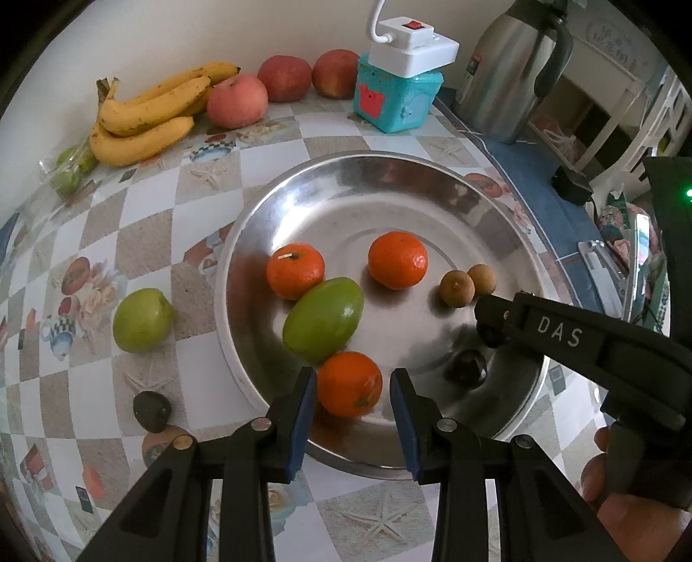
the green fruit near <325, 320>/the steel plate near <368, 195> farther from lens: steel plate
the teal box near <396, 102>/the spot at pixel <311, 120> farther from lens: spot at pixel <311, 120>
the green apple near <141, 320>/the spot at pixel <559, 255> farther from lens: spot at pixel <559, 255>
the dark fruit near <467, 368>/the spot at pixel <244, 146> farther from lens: spot at pixel <244, 146>
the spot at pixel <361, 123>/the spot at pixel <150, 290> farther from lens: spot at pixel <361, 123>
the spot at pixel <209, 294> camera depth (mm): 166
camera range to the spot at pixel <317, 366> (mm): 150
